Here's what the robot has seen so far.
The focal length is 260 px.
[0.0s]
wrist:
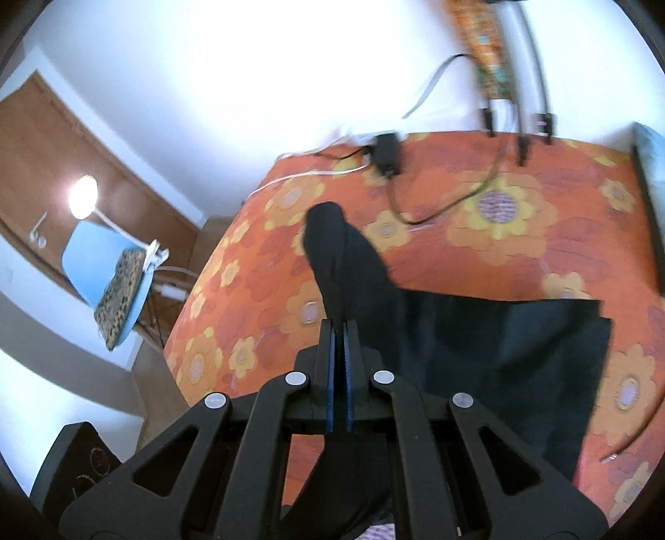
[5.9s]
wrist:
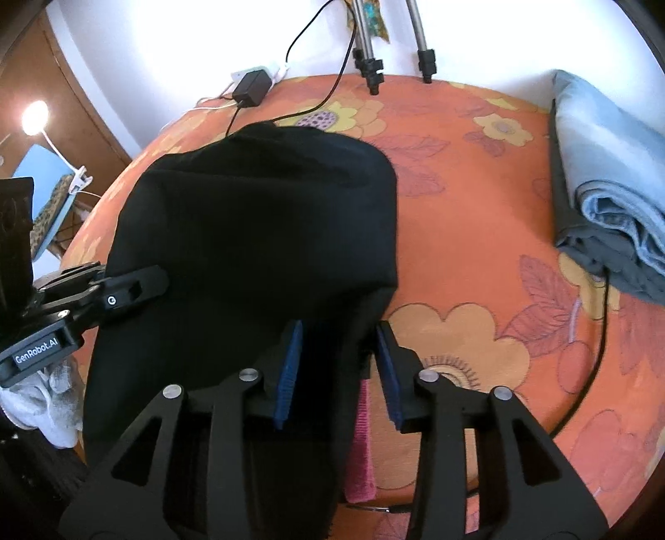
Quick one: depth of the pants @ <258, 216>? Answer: 128 mm
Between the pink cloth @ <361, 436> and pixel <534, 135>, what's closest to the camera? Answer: the pink cloth @ <361, 436>
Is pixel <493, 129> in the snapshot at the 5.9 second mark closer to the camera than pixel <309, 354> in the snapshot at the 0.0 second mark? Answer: no
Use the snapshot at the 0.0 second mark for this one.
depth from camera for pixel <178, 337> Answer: 504 mm
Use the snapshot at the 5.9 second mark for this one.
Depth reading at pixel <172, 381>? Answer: 109 mm
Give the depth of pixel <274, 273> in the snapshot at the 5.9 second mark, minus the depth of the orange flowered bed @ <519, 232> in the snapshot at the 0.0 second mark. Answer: -119 mm
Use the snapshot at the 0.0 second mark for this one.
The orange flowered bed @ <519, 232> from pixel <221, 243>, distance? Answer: 623 mm
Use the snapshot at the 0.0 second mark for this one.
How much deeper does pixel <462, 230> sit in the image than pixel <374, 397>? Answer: 216 mm
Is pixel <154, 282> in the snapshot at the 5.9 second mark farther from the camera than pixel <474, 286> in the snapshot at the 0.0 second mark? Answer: no
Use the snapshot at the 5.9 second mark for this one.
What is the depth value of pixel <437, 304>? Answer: 135 mm
